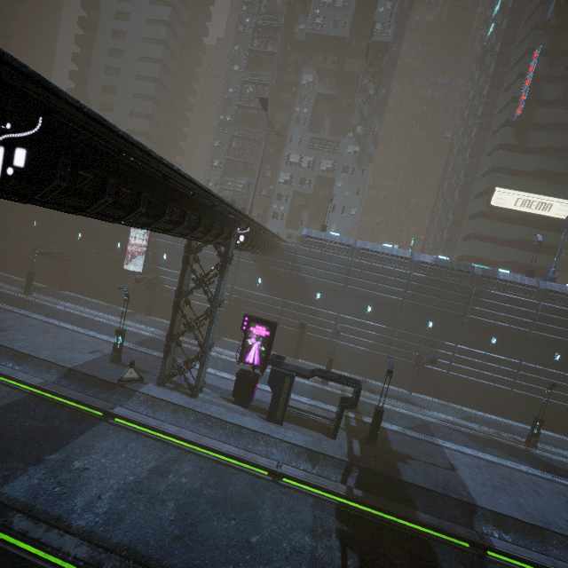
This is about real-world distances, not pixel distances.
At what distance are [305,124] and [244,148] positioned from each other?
402 inches

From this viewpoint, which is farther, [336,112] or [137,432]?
[336,112]

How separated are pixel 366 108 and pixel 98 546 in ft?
168

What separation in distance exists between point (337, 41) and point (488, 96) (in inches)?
959

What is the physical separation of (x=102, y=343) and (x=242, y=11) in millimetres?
52836

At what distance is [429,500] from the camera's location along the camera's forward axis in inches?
597

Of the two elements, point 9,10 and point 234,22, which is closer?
point 9,10

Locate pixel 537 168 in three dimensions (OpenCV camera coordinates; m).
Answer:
(32.70, -14.95, 36.66)

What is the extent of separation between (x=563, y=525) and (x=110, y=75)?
244 feet

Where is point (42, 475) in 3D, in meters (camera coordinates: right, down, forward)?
(-10.30, 8.14, 12.09)

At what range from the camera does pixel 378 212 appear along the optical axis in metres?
64.8

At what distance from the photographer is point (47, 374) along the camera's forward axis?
1850 centimetres

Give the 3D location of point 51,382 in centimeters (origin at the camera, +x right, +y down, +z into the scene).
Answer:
(-1412, 602, 1728)

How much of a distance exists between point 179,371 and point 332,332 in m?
16.7

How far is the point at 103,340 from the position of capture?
79.0 feet

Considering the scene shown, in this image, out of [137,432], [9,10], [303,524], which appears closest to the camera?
[303,524]

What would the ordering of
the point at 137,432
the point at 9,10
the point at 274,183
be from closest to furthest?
the point at 137,432 → the point at 274,183 → the point at 9,10

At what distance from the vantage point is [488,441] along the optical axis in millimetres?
22500

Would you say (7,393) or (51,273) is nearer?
(7,393)

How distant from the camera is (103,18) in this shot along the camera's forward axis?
48.2 metres

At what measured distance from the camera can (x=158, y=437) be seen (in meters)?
15.6

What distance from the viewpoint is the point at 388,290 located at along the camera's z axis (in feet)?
95.8

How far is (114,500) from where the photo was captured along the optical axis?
38.6 feet
